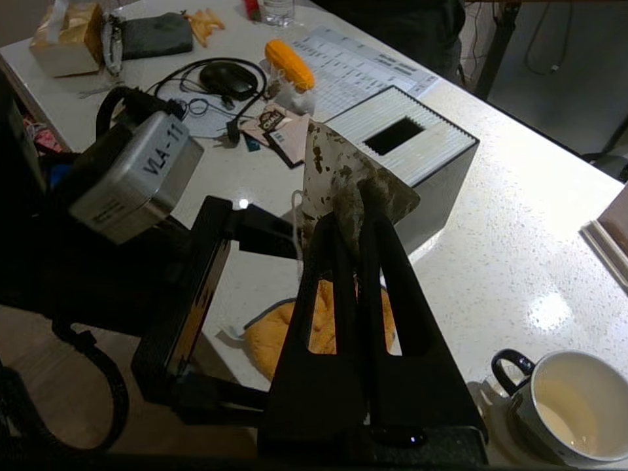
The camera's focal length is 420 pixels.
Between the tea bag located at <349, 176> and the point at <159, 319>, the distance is 14 centimeters.
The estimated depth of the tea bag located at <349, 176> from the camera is 11 centimeters.
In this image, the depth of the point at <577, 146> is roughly 165 centimeters.
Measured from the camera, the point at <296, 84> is 75 centimeters away.
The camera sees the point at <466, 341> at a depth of 49 centimeters.
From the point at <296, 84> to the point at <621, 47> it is 124 centimeters.
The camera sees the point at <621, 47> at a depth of 134 centimeters.
